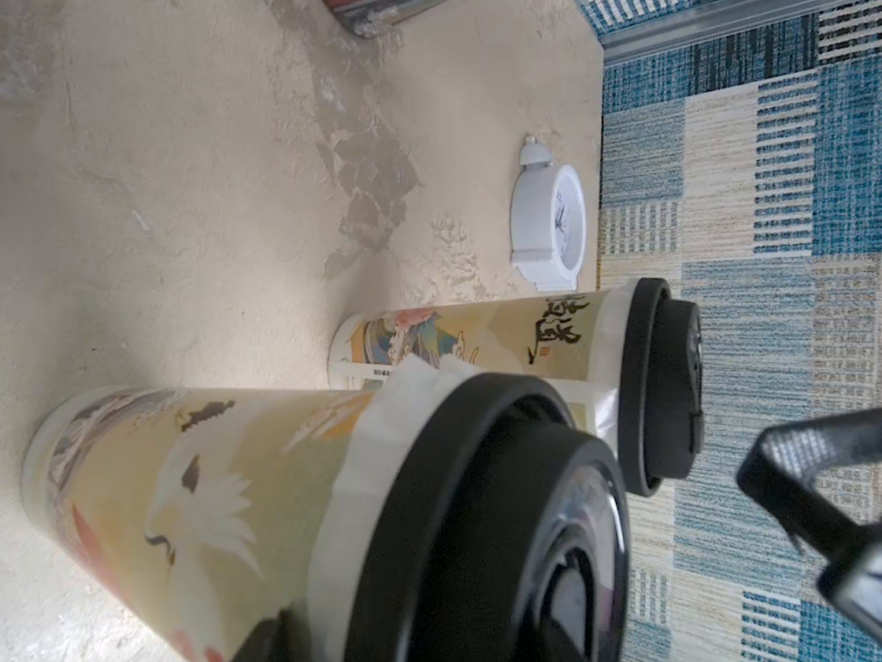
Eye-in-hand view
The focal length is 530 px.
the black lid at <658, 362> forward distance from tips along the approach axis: 131mm
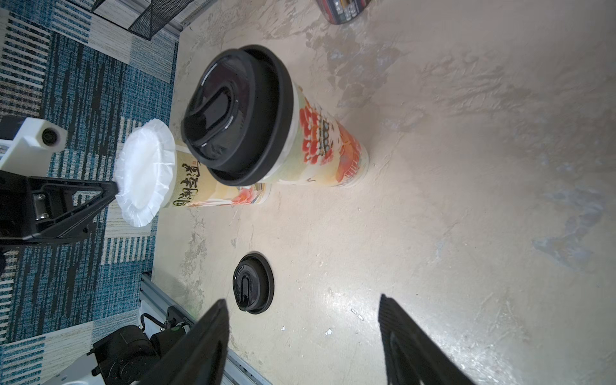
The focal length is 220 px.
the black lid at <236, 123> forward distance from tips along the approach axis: 68mm
